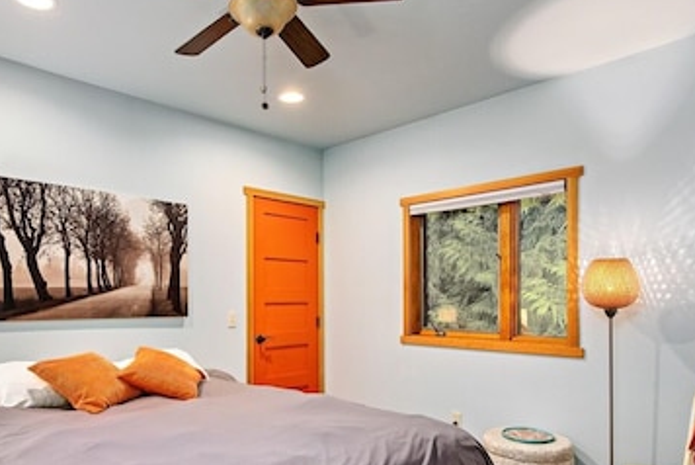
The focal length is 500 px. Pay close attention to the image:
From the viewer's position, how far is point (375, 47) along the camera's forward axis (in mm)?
2934

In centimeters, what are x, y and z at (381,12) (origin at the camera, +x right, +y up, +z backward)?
(14, 104, -260)

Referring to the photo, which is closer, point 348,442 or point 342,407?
point 348,442

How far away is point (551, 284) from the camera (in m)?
3.42

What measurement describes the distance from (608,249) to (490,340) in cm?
96

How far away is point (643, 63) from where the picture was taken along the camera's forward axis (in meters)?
3.14

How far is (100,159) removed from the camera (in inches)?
125

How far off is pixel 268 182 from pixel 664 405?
312cm

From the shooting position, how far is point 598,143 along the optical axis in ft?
10.7

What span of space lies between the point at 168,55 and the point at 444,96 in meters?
1.84

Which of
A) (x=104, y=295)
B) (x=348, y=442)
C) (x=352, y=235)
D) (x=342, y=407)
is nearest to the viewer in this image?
(x=348, y=442)

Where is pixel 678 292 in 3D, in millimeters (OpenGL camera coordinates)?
(1774, -350, -2864)

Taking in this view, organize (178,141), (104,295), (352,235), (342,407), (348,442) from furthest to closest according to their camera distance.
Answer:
(352,235) > (178,141) > (104,295) > (342,407) > (348,442)

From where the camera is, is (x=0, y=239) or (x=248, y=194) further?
(x=248, y=194)

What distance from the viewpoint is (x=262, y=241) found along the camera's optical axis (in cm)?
411

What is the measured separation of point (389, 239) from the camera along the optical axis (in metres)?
4.20

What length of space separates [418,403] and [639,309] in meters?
1.66

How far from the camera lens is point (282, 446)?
1716 millimetres

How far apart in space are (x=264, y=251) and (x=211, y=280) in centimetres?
57

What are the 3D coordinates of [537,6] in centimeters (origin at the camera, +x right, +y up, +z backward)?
(88, 104, -264)

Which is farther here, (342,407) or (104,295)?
(104,295)

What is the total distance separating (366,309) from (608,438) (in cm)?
198

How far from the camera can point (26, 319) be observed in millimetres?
2701
